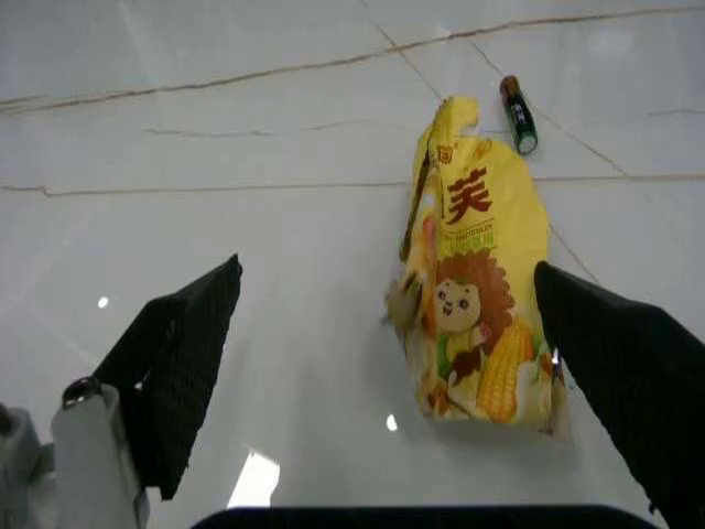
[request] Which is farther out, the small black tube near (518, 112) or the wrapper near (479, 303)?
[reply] the small black tube
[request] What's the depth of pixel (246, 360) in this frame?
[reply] around 0.154 metres
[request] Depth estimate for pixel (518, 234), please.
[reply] around 0.123 metres
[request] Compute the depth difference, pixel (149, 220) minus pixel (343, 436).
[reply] around 0.086 metres
